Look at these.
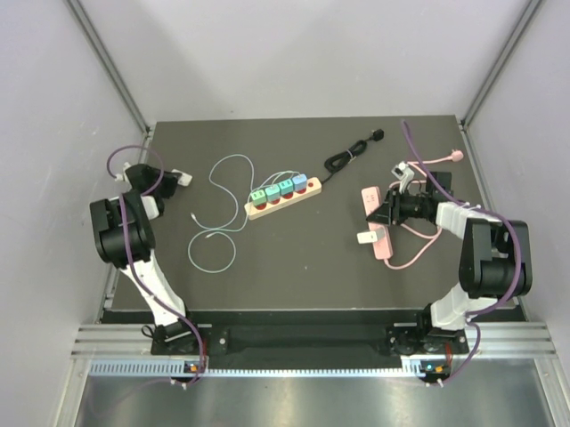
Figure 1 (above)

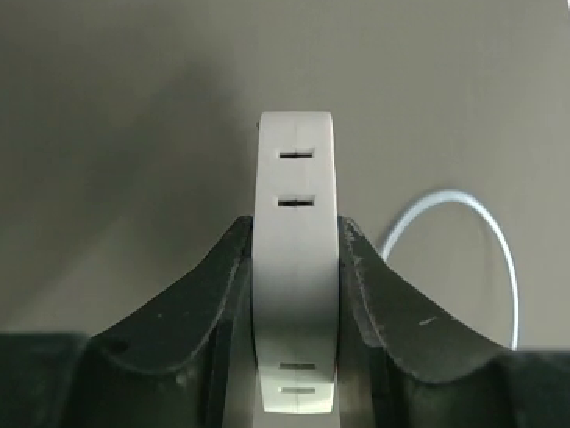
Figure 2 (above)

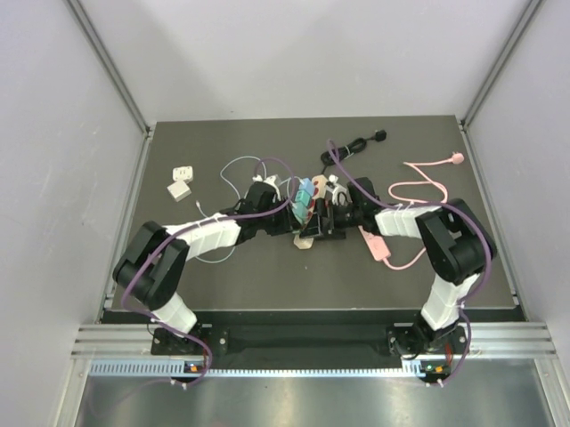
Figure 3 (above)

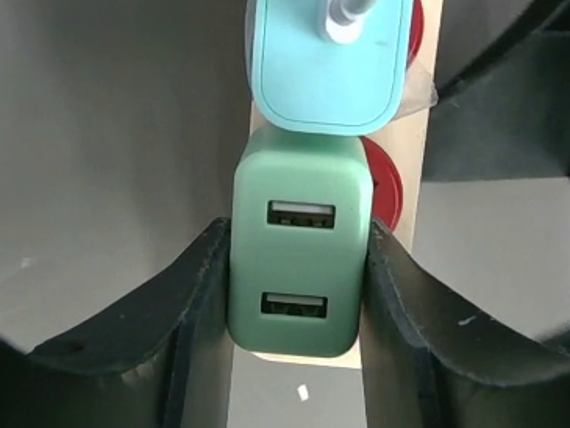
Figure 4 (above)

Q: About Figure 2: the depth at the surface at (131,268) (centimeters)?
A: 15.7 cm
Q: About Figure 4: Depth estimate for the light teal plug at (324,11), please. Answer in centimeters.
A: 10.1 cm
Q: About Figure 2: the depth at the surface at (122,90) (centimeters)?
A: 14.4 cm
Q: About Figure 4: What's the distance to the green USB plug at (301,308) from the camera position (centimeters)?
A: 12.6 cm
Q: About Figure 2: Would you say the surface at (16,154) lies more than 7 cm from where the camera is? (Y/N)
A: Y
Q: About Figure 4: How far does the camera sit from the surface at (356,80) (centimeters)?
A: 10.6 cm
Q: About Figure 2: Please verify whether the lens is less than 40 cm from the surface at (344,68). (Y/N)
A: Y
